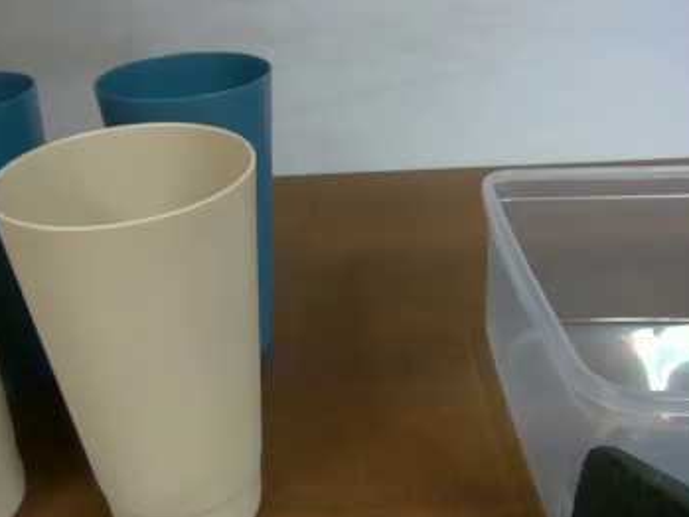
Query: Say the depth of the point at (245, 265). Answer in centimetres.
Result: 21.3
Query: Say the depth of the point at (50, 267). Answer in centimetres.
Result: 18.0
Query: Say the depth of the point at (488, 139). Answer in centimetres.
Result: 62.9
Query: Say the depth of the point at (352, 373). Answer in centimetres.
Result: 37.5
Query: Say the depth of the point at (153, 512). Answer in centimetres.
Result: 24.8
